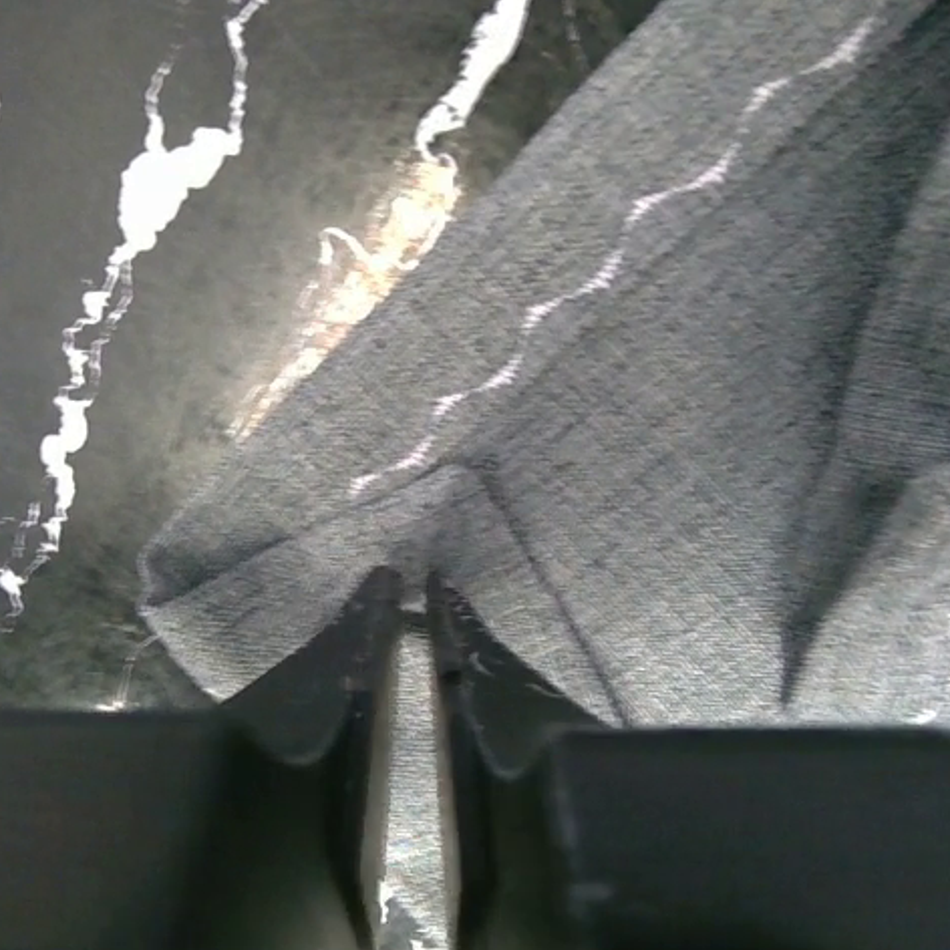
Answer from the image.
In the gripper's forward direction, the gap from the tips to the fabric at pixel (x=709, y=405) measures 1.4 centimetres.
To reach the fabric, the hand has to go right.
